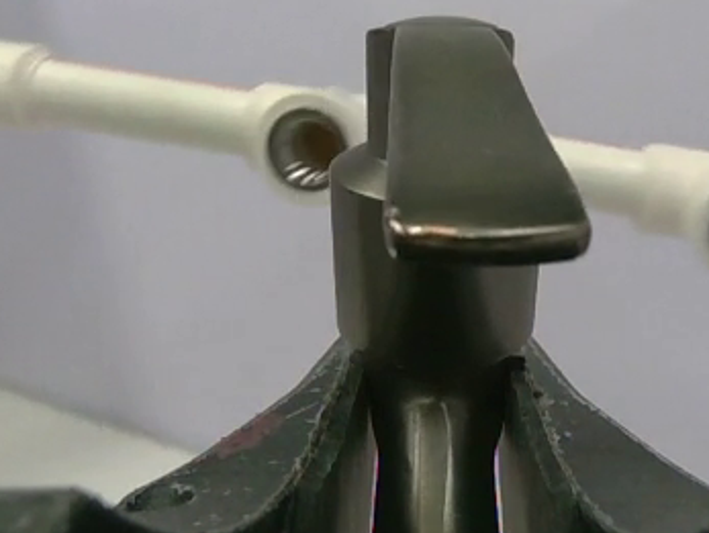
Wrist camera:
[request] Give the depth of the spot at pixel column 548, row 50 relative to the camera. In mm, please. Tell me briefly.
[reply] Approximately 639 millimetres.
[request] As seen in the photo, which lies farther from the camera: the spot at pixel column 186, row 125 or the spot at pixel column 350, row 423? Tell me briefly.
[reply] That's the spot at pixel column 186, row 125.
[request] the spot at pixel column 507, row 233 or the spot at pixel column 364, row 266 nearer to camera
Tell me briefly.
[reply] The spot at pixel column 507, row 233 is closer to the camera.
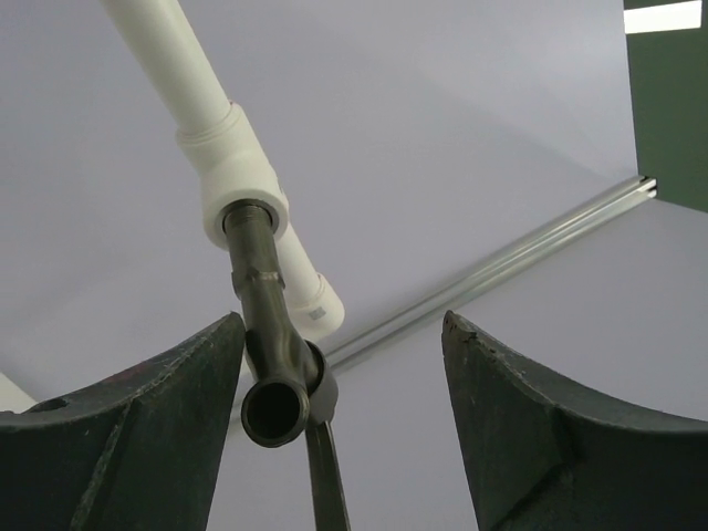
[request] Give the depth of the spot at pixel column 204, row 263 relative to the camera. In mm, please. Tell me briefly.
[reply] Approximately 560 millimetres.
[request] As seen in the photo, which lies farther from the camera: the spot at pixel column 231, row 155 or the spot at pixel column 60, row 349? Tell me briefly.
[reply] That's the spot at pixel column 60, row 349.
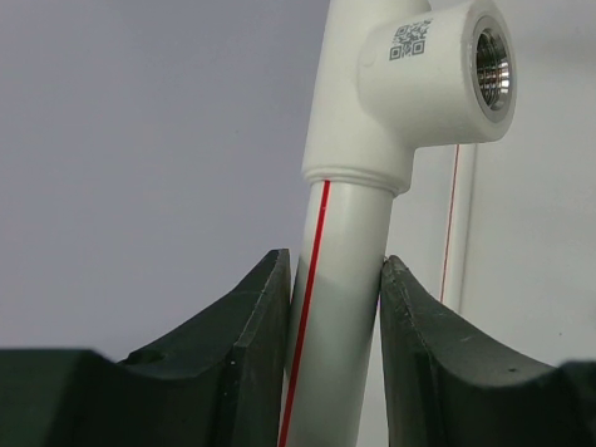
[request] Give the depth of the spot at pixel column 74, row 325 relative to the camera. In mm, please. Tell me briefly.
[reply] Approximately 564 millimetres.
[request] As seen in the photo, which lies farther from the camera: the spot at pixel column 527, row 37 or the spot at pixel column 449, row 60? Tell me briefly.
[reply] That's the spot at pixel column 527, row 37.
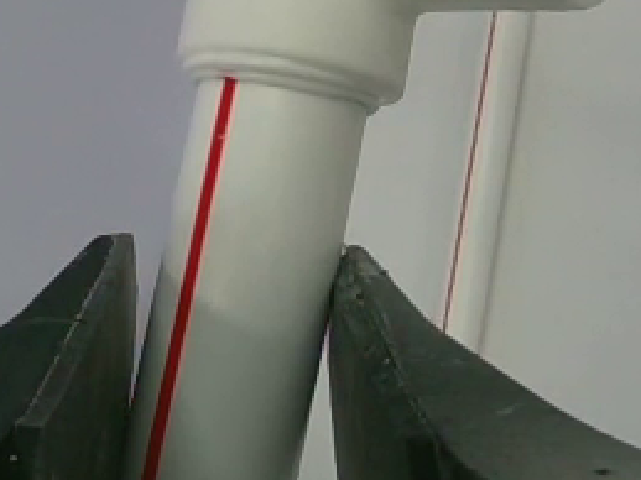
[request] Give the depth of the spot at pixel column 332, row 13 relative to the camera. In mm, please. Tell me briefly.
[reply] Approximately 128 millimetres.
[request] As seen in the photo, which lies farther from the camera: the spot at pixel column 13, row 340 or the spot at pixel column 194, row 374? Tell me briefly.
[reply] That's the spot at pixel column 194, row 374.
